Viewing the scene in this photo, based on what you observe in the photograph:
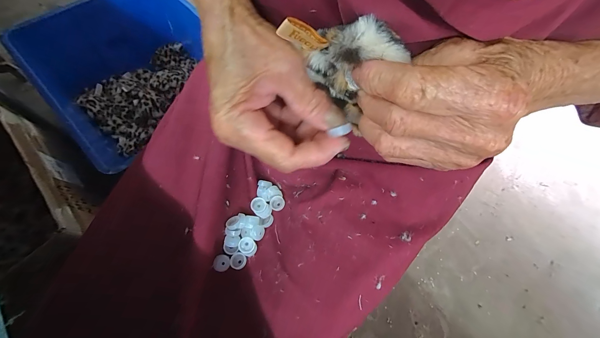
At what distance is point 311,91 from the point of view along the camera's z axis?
0.166 metres

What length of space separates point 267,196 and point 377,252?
0.129 m

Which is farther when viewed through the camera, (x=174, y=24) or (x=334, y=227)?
(x=174, y=24)

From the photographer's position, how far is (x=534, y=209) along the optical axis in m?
0.988

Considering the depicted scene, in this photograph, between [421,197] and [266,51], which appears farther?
[421,197]

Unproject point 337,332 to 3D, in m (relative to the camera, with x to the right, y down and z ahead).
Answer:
(0.031, 0.134, 0.216)

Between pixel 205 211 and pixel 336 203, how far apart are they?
0.127 metres

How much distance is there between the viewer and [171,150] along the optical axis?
0.931 ft

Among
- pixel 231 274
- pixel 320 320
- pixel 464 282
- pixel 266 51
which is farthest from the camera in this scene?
pixel 464 282

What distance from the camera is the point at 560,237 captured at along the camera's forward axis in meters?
0.951

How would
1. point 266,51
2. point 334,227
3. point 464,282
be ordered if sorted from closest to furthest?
point 266,51, point 334,227, point 464,282

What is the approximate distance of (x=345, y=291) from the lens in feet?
0.720

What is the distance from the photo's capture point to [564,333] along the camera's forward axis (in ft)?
2.631

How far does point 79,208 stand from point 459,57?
72.7 cm

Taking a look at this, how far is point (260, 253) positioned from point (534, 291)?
1.038 meters

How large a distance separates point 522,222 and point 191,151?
46.31 inches

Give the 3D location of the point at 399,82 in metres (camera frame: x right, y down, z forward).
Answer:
(0.048, -0.042, 0.127)

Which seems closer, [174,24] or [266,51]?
[266,51]

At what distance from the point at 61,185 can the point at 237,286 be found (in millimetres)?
553

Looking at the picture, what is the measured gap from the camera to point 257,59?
15.2cm

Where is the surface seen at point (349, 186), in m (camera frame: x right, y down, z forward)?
(0.047, 0.016, 0.252)

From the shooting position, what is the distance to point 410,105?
128mm

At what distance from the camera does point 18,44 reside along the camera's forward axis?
702 millimetres
